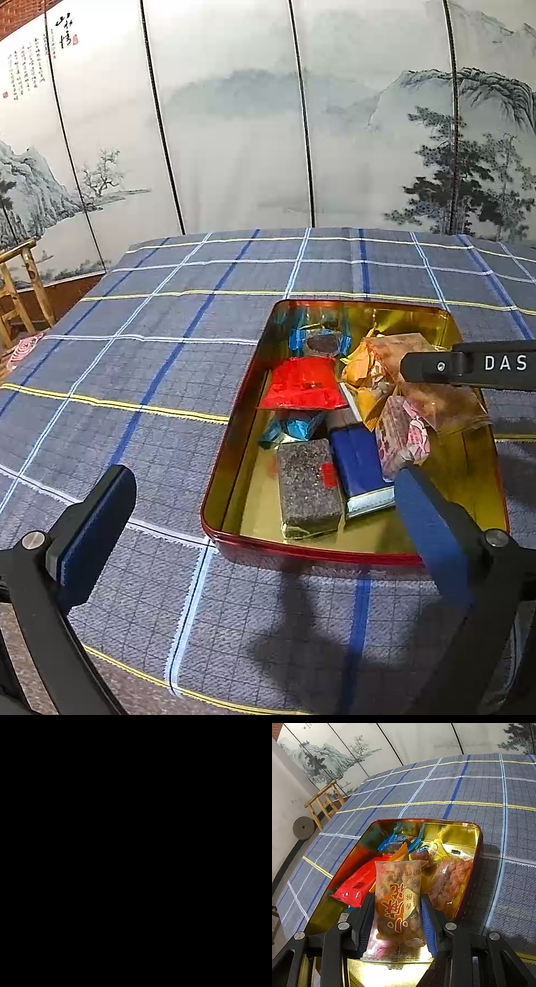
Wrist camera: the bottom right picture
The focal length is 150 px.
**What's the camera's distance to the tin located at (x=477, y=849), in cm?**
13.2 centimeters.

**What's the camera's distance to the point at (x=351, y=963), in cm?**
16.0 centimeters.

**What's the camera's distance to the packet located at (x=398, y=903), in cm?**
11.1 centimeters.

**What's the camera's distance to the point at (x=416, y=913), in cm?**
10.6 centimeters.

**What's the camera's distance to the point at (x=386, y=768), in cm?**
117.1 centimeters.

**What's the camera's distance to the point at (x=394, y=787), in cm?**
43.1 centimeters.

